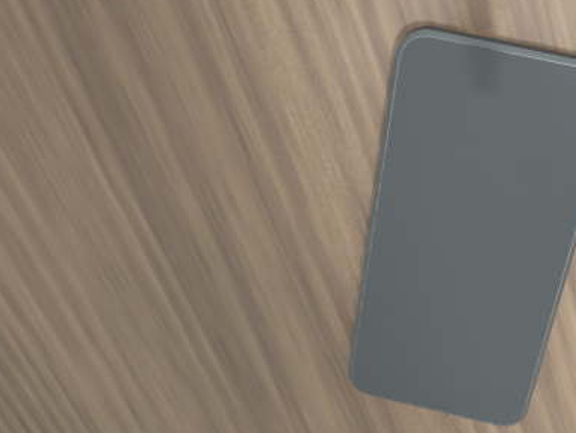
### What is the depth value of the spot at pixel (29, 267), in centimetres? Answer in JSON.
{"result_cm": 37.7}

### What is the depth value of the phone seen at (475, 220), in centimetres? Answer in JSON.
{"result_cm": 29.6}

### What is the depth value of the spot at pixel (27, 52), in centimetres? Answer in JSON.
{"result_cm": 32.9}

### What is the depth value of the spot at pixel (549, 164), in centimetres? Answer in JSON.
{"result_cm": 27.8}

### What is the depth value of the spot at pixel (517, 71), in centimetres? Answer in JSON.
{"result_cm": 26.8}

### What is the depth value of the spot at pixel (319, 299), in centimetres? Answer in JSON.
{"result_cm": 34.1}

